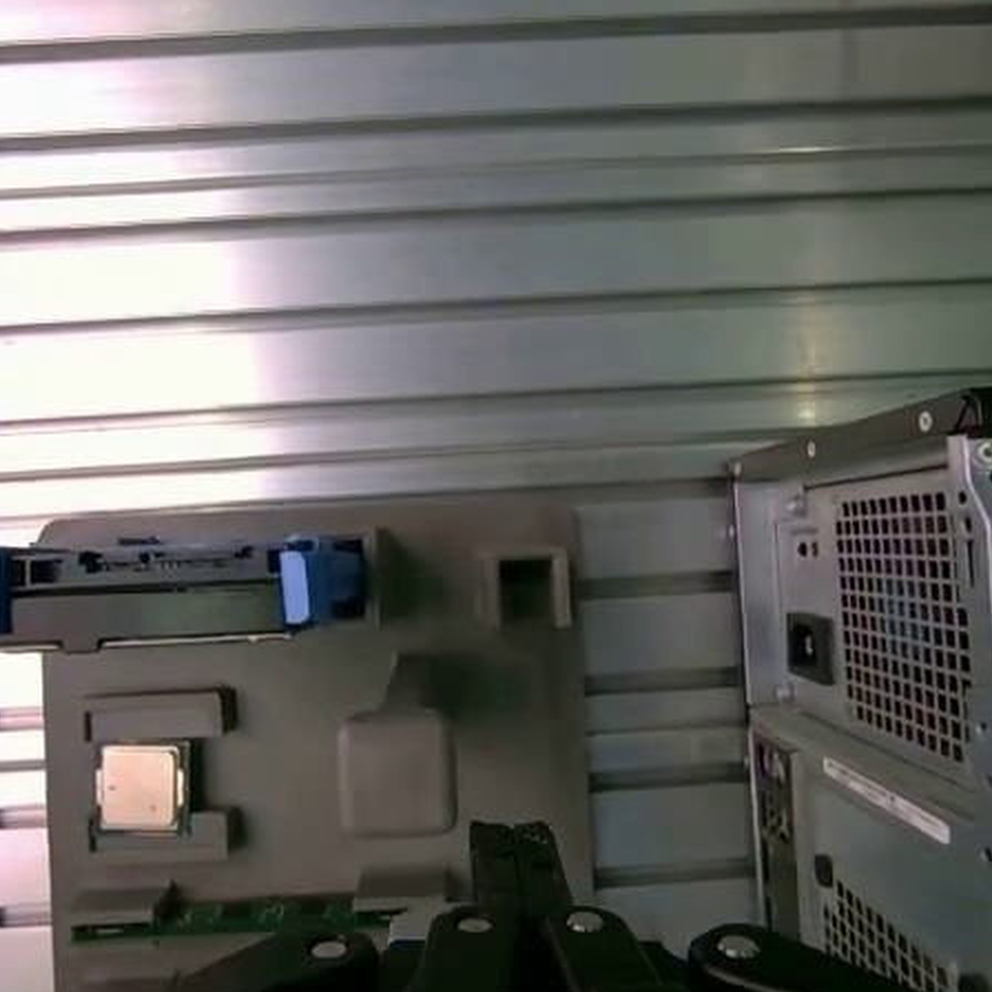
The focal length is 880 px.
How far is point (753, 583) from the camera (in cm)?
35.5
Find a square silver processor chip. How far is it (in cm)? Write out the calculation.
Location: (138, 773)
Edges: (98, 786), (184, 789)
Apparent span = √((184 − 98)² + (789 − 786)²) = 86 px
True span ≈ 3.3 cm
Distance = focal length × true span / apparent span = 880 × 3.3 / 86 = 33.8 cm
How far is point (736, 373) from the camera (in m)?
0.368
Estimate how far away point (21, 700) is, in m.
0.357
